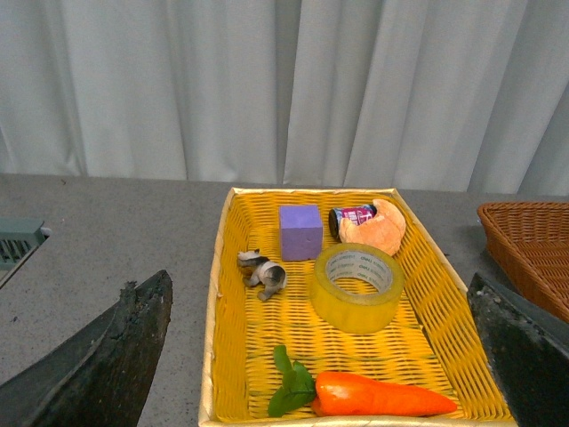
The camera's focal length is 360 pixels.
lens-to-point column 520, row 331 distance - 7.9 centimeters
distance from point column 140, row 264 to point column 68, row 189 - 29.7 centimeters
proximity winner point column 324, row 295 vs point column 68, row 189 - point column 324, row 295
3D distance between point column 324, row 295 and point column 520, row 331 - 34.1 centimeters
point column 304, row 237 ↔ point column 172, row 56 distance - 39.1 centimeters
